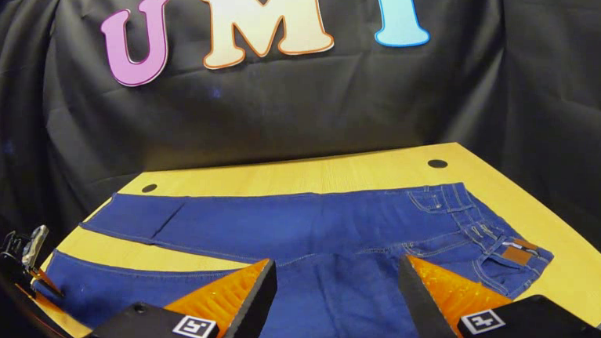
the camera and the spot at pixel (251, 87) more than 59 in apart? No.
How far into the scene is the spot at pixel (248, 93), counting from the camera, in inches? Around 24.1 in.
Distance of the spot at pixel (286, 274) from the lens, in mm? Around 326 mm.
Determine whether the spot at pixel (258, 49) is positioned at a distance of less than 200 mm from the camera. No.
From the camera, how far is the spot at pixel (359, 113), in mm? Around 638 mm.
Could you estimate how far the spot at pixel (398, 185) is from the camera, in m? Around 0.507 m.
